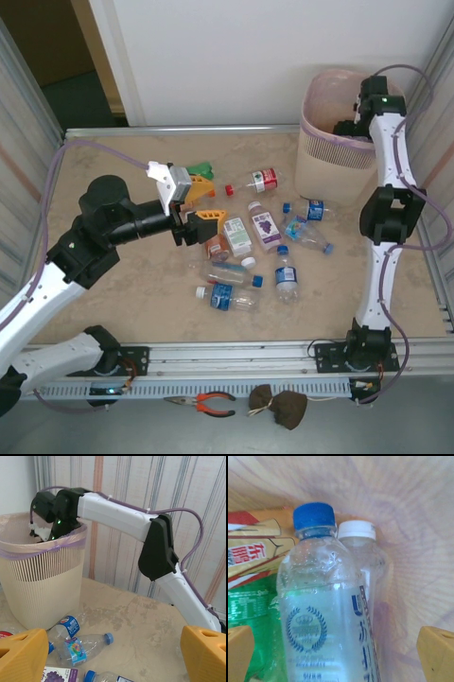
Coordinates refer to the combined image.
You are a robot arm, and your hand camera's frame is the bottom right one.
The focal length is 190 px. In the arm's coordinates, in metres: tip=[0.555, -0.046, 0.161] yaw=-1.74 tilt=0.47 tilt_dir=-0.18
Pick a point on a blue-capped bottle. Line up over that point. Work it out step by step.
Blue-capped bottle: at (320, 611)
Spot straight below the gripper: (335, 625)
Gap right in the picture: about -0.008 m
Gap up in the picture: about 0.008 m
Picture right, in the arm's axes = (cos(yaw), sin(yaw)) = (cos(-1.74), sin(-1.74)) = (-0.168, -0.986)
Picture up, in the arm's axes = (-sin(yaw), cos(yaw)) = (0.986, -0.168)
Move = gap right * picture right + gap up * picture up = -0.008 * (-0.168, -0.986) + 0.008 * (0.986, -0.168) = (0.009, 0.007) m
Target = tip + move = (0.555, -0.046) + (0.009, 0.007) = (0.564, -0.039) m
Distance to move = sqrt(0.009^2 + 0.007^2) = 0.011 m
Lined up to begin with (within 0.02 m)? 0.011 < 0.02, so yes
